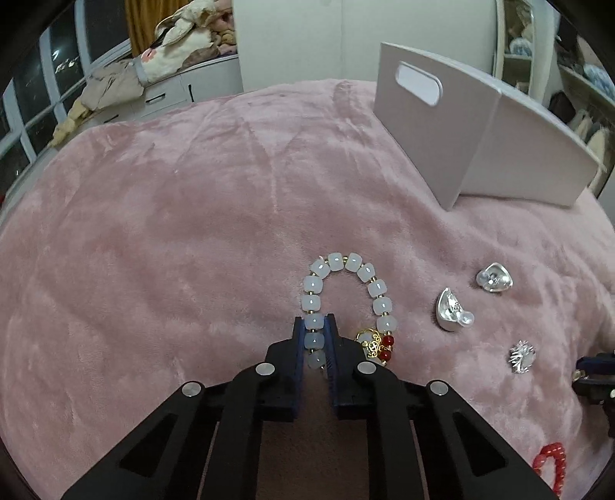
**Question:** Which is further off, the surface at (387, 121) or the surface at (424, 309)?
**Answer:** surface at (387, 121)

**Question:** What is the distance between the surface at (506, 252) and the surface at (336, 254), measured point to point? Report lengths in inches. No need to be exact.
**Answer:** 5

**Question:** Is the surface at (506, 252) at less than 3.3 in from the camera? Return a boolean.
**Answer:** False

